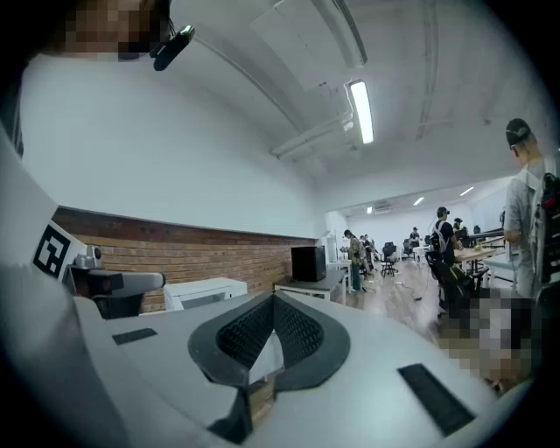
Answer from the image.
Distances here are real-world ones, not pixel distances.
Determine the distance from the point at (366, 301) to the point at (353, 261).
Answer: Approx. 1.11 m
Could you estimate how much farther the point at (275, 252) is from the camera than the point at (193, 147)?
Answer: Approx. 0.98 m
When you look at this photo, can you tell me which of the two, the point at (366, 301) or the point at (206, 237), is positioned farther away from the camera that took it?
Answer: The point at (366, 301)
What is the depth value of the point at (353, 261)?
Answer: Approx. 3.08 m
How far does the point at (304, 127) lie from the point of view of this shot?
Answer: Approx. 2.09 m
